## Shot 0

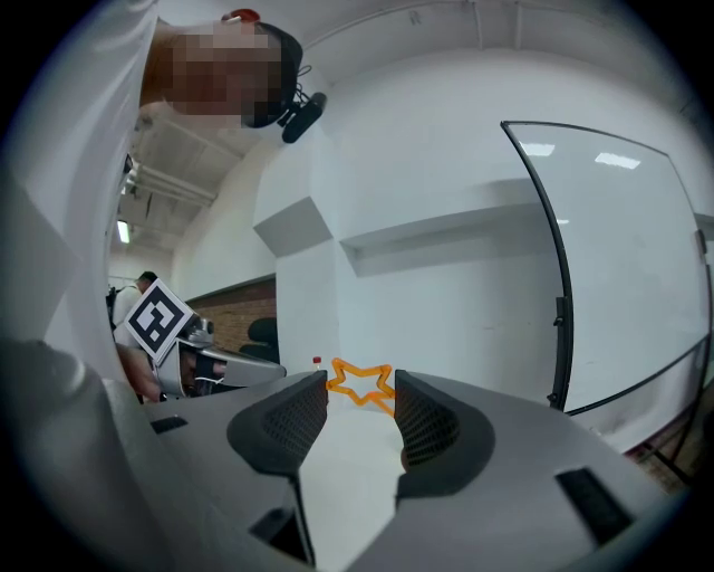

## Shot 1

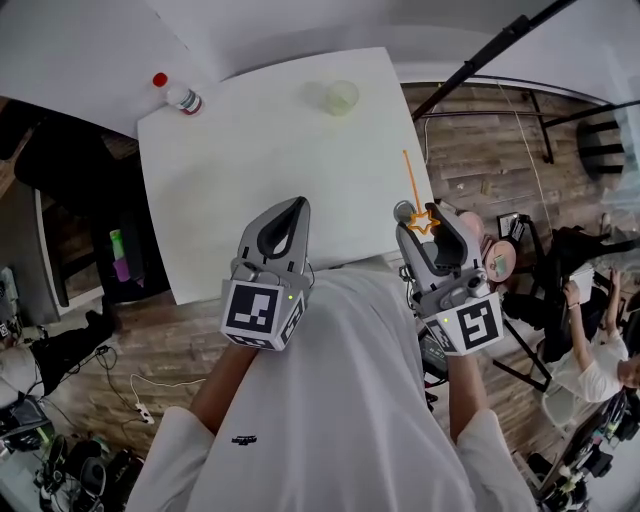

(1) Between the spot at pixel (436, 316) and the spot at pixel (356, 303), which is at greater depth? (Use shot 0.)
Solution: the spot at pixel (356, 303)
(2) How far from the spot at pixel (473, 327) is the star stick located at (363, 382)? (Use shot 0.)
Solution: 20.3 inches
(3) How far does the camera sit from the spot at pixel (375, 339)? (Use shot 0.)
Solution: 29.4 inches
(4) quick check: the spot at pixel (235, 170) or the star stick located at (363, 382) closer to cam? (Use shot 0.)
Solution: the star stick located at (363, 382)
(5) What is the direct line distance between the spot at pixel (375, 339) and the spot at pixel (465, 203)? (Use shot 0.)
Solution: 25.9 inches
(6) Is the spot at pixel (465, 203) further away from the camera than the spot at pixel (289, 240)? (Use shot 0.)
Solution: no
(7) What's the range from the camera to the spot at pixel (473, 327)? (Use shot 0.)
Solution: 22.8 inches
